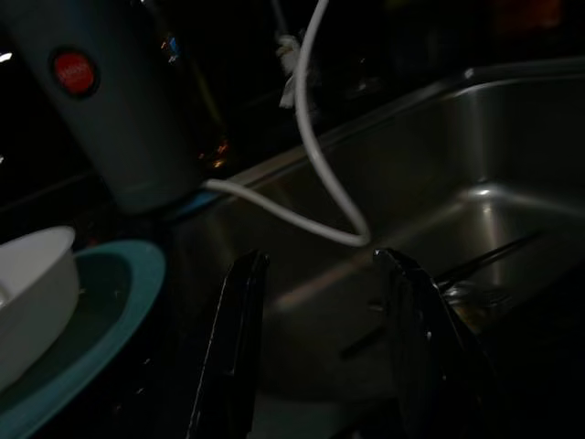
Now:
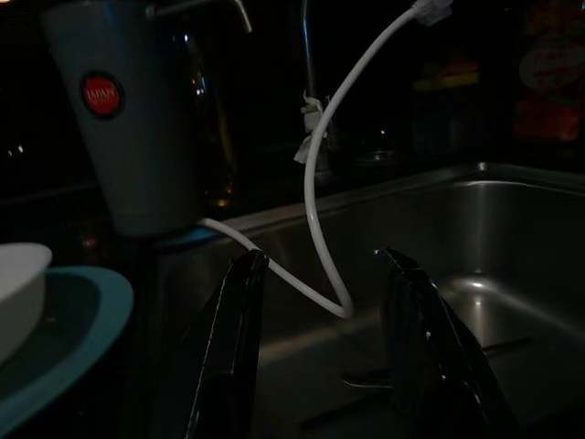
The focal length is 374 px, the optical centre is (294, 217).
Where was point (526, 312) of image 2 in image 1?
[536, 206]
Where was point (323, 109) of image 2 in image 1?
[299, 46]
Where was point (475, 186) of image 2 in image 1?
[466, 94]
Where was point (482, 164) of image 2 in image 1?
[469, 71]
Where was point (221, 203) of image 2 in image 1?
[218, 163]
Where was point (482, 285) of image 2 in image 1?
[488, 192]
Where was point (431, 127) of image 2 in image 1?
[411, 44]
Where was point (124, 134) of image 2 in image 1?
[107, 110]
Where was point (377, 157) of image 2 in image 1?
[362, 86]
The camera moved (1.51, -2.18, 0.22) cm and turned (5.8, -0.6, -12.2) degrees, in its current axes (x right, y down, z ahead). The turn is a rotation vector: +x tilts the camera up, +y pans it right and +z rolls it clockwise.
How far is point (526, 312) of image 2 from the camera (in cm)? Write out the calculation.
In image 1: (536, 206)
Lens distortion: small
Corrected for the turn = (536, 206) rotated by (-5.8, 0.6, 12.2) degrees = (537, 296)
Disparity in y = 296 - 312 = -16 px
Pixels from centre = 296 - 217 = 79 px
Depth = (focal length · move down - pixels from centre · move ahead) / disparity = (374 · (-2.18) - 79 · 0.22) / (-16) = (-815.32 - 17.38) / (-16) = -832.7 / (-16) = 52.0 cm
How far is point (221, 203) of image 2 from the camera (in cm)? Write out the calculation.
In image 1: (218, 163)
Lens distortion: small
Corrected for the turn = (218, 163) rotated by (-5.8, 0.6, 12.2) degrees = (232, 187)
Disparity in y = 187 - 203 = -16 px
Pixels from centre = 187 - 217 = -30 px
Depth = (focal length · move down - pixels from centre · move ahead) / disparity = (374 · (-2.18) - (-30) · 0.22) / (-16) = (-815.32 - (-6.6)) / (-16) = -808.72 / (-16) = 50.5 cm
